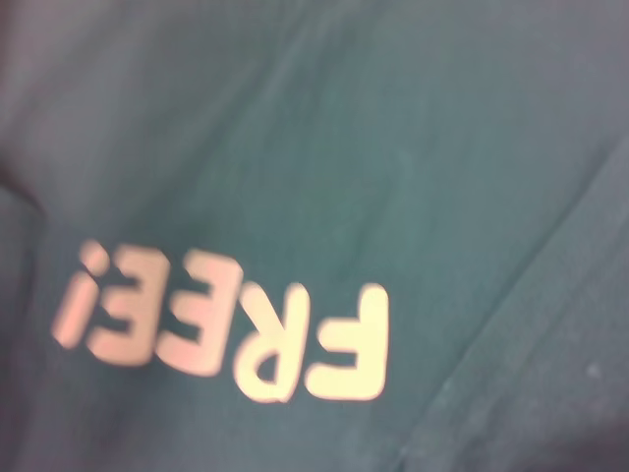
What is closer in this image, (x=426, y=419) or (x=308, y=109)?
(x=426, y=419)

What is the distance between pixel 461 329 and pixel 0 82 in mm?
337

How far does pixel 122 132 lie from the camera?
34.5 cm

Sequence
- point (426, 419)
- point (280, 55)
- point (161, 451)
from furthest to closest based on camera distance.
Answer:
point (280, 55) → point (161, 451) → point (426, 419)

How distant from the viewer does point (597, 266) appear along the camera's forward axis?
0.759 feet

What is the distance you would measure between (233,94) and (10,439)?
0.21 meters

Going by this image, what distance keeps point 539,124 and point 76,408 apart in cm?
25.7

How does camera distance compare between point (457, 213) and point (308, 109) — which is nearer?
point (457, 213)

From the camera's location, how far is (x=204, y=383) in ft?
0.91

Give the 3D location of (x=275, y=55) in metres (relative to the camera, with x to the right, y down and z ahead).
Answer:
(-0.024, -0.098, 0.323)

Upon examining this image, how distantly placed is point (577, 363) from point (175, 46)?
0.27m

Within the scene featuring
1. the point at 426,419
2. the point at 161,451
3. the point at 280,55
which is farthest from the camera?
the point at 280,55

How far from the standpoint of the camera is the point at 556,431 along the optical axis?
21.9cm

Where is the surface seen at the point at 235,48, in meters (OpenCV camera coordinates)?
(-0.048, -0.106, 0.335)

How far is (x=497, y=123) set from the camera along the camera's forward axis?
266 millimetres

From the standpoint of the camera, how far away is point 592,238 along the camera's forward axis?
0.773ft

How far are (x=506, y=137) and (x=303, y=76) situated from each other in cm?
11.1

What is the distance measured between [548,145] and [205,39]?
0.659ft

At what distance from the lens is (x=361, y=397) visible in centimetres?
24.9

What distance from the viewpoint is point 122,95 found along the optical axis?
1.161 feet

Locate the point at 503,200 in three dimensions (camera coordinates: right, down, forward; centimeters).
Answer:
(7.8, -1.6, 25.3)

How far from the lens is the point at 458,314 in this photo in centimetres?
24.5
